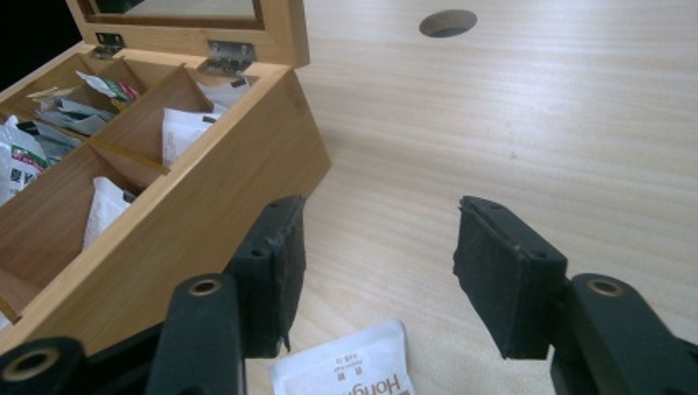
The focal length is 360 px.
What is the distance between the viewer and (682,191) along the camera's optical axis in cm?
17.0

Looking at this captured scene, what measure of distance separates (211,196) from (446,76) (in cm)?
19.6

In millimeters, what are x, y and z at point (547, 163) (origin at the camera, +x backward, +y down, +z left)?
(-199, -19, -111)

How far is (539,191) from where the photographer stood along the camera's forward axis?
0.189 metres

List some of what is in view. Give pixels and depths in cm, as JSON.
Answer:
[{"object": "wooden box", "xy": [17, 168], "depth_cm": 20.1}]

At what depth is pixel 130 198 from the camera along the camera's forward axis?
0.165m

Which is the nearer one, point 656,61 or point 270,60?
point 270,60

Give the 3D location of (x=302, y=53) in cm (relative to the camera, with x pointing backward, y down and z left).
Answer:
(-18.5, -7.5, 2.4)

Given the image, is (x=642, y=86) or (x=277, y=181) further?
(x=642, y=86)

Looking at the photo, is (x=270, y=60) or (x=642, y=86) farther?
(x=642, y=86)

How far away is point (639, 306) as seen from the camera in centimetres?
6.0

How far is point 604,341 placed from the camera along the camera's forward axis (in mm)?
53

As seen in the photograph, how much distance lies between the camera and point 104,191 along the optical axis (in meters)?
0.183

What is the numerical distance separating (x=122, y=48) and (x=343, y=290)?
23.8 centimetres

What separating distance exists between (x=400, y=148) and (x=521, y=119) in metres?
0.077

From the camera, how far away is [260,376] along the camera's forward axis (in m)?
0.163

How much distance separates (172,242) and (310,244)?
7.5cm

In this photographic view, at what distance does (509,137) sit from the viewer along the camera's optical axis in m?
0.217
